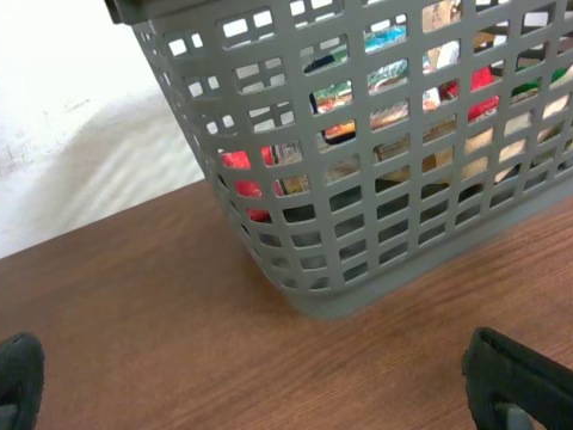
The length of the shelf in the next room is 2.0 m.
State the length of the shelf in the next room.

2.0 m

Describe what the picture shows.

A grey plastic basket with holes in its sides, holding assorted colourful items, stands on a brown surface near a white wall, with dark gripper fingers at the edges of the view.

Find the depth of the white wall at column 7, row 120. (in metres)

Around 0.493 m

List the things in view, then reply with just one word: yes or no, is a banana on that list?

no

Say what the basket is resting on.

a brown surface

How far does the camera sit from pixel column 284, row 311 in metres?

Around 0.348 m

